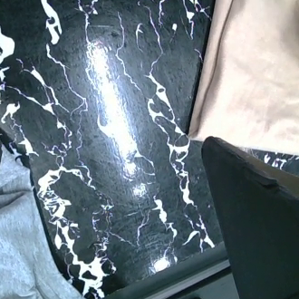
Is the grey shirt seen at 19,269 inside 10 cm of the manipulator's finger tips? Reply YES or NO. NO
